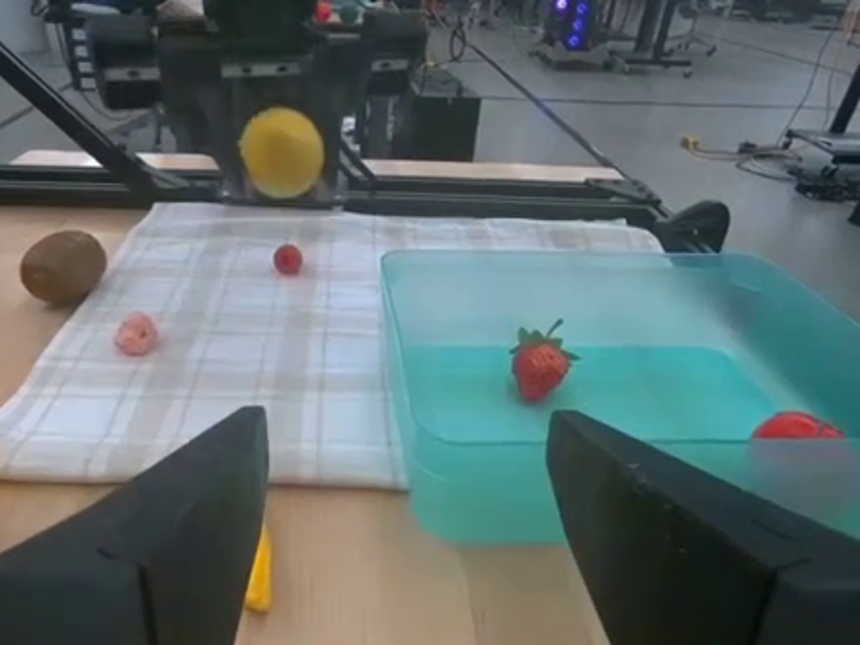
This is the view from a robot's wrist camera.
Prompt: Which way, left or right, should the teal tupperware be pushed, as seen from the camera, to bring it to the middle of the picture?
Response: left

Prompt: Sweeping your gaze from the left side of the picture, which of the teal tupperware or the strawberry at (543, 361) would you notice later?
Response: the teal tupperware

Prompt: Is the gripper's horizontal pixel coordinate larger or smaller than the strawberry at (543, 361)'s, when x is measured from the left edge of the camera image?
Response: smaller

